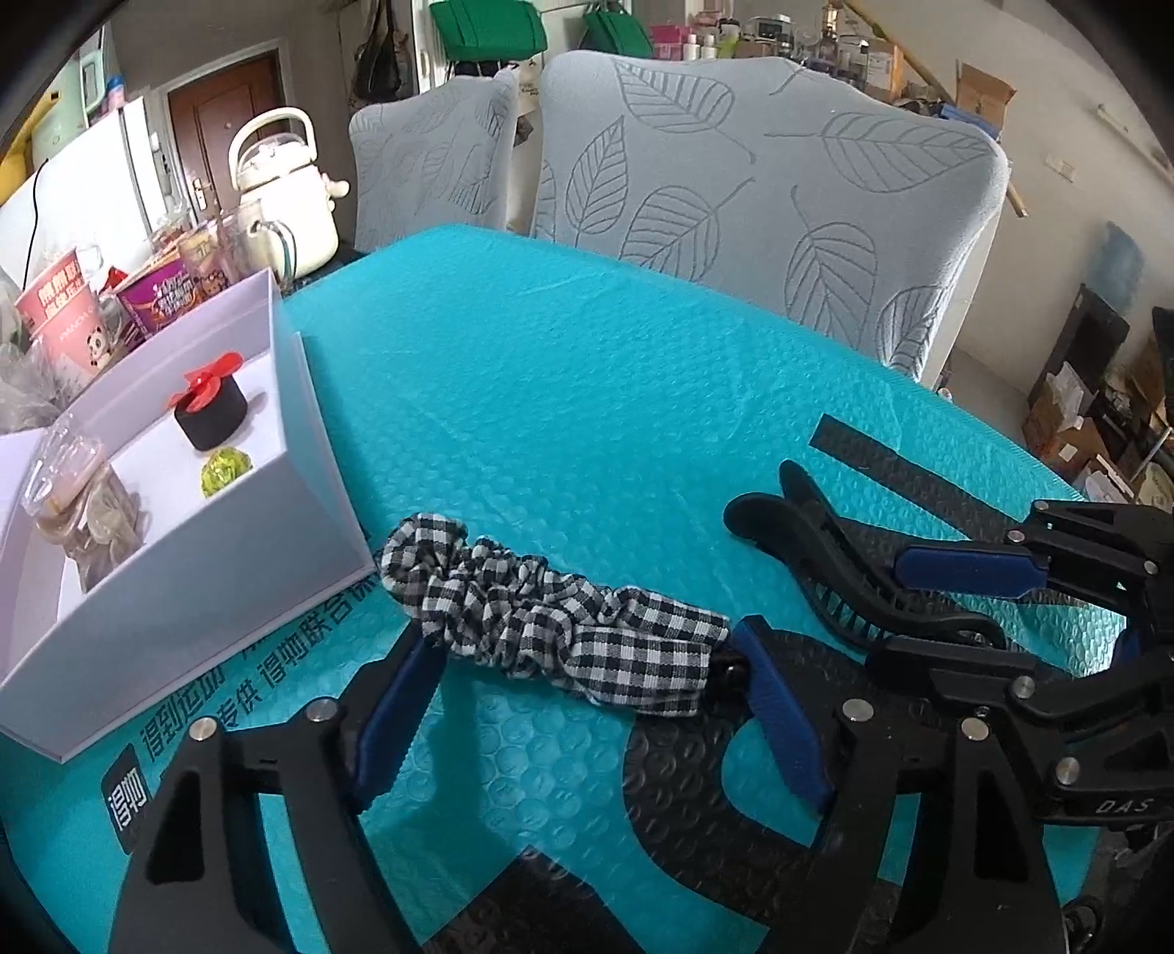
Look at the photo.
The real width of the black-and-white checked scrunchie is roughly 27 millimeters.
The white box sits 94 millimeters from the camera.
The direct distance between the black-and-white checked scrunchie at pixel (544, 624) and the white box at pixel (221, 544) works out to 93 millimeters.
